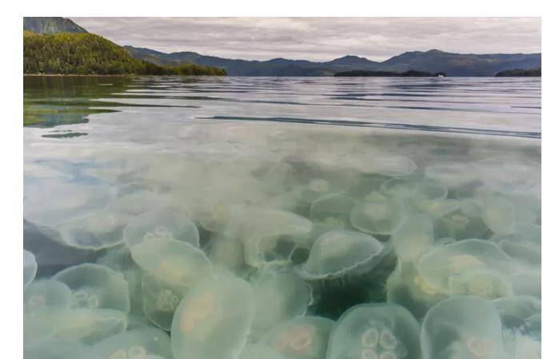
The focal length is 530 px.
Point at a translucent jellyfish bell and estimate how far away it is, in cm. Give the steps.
Pixel: (73, 324)
Edges: (23, 325), (126, 322)
Apparent size = sqrt((126 - 23)^2 + (325 - 322)^2) = 103 px
Real size ≈ 20.0 cm
Distance from the camera = focal length * real size / apparent size = 530 * 20.0 / 103 = 102.9 cm
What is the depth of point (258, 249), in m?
1.050
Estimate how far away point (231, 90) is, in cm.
113.8
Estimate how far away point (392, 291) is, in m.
1.028
